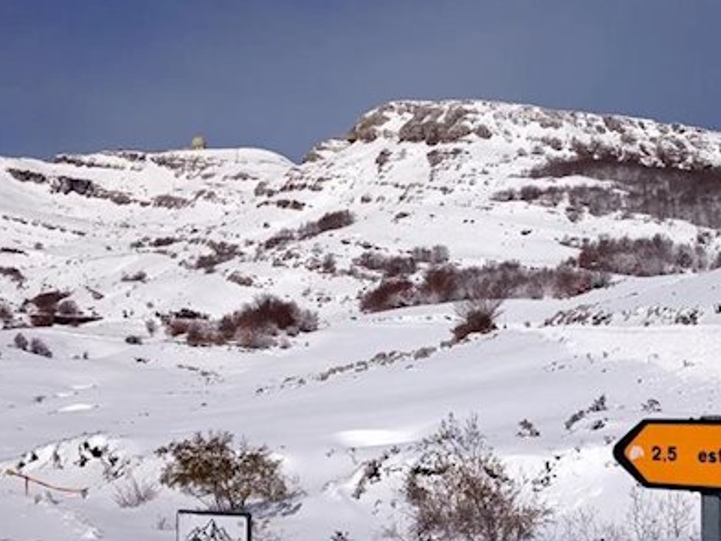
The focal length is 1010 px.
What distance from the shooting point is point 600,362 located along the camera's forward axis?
24.6m

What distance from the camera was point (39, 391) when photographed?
46.6 meters

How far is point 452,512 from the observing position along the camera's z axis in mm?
14290

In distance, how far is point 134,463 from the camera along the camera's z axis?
80.9ft

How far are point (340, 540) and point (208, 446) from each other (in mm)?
4735

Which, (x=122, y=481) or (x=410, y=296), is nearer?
(x=122, y=481)

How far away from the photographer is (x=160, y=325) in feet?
233

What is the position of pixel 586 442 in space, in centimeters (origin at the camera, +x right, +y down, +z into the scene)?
(394, 301, 1711)

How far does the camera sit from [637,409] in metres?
19.4

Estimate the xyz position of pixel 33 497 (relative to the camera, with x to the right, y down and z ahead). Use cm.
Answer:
(-755, 533, 2386)

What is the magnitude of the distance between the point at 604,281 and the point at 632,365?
41.3 m

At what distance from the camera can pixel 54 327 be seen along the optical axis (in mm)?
70724

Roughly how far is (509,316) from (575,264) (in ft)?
107

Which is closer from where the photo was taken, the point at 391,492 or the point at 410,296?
the point at 391,492

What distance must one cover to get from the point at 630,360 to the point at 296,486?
28.6 ft

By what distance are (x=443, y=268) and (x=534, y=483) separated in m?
62.7

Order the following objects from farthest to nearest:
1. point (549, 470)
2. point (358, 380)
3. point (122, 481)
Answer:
1. point (358, 380)
2. point (122, 481)
3. point (549, 470)

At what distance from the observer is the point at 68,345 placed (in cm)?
6065

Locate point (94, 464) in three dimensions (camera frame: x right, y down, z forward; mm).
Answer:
(-6744, 4998, 26094)

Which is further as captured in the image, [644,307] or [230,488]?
[644,307]

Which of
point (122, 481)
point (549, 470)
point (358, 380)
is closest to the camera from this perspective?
point (549, 470)

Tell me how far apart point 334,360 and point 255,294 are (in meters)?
33.8

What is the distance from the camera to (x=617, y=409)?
65.5ft
